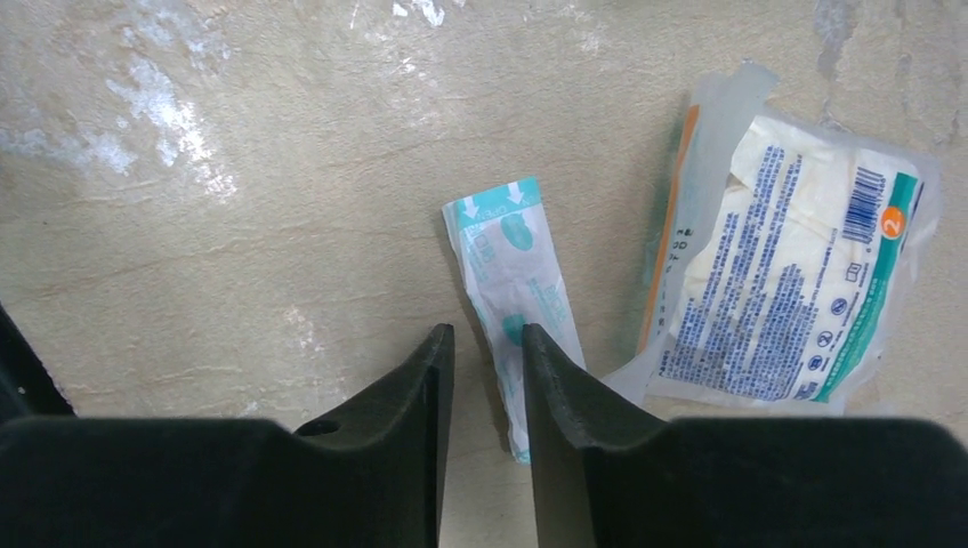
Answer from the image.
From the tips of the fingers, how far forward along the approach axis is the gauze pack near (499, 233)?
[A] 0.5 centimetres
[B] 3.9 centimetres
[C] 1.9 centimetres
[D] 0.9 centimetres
C
